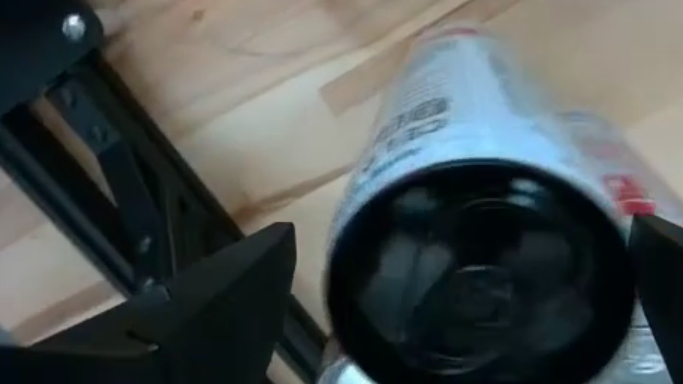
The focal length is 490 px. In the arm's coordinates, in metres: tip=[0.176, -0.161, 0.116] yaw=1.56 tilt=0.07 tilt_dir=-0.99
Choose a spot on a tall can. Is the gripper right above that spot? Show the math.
Tall can: at (481, 296)
Going straight down, the gripper lands at: (450, 244)
Offset right in the picture ≈ 0.004 m
Offset up in the picture ≈ 0.004 m
Picture right, in the arm's axes = (cos(yaw), sin(yaw)) = (cos(1.56), sin(1.56)) = (0.011, 1.000)
Picture up, in the arm's axes = (-sin(yaw), cos(yaw)) = (-1.000, 0.011)
Move = offset right × picture right + offset up × picture up = 0.004 × (0.011, 1.000) + 0.004 × (-1.000, 0.011) = (-0.004, 0.004) m
Target = tip + move = (0.176, -0.161) + (-0.004, 0.004) = (0.172, -0.157) m
Distance to move = √((-0.004)² + 0.004²) = 0.006 m
Lined up (within 0.02 m)? 0.006 < 0.02, so yes
